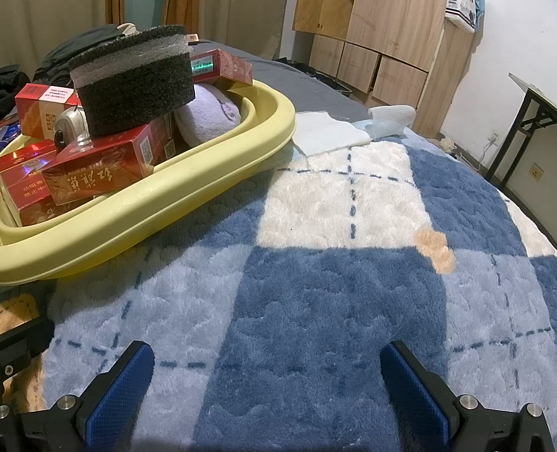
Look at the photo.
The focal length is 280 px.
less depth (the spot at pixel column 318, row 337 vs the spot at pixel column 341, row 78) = the spot at pixel column 318, row 337
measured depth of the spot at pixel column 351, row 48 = 160.4 cm
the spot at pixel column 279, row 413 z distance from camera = 8.7 cm
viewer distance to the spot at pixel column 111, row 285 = 12.2 cm
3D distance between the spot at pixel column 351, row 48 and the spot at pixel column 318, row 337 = 205.2 cm
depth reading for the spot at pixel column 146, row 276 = 12.7 cm
